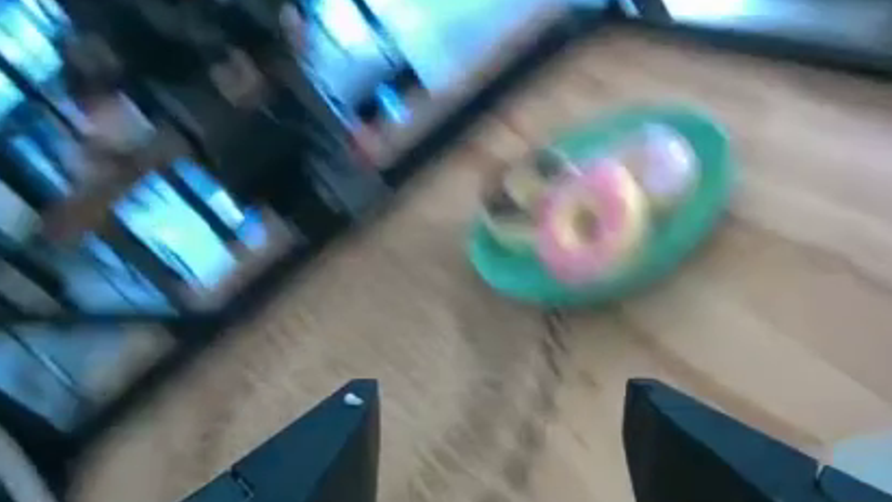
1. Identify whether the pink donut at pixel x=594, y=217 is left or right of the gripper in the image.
right
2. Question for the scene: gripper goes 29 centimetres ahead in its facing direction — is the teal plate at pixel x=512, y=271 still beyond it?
yes
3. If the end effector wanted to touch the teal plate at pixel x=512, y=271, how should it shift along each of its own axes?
right 3 centimetres, down 11 centimetres and forward 40 centimetres
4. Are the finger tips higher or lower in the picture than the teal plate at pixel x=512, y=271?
lower
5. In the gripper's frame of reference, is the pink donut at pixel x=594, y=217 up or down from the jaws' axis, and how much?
down 6 centimetres
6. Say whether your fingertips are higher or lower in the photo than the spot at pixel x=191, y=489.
higher
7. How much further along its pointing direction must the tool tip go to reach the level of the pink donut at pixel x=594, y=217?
about 37 centimetres
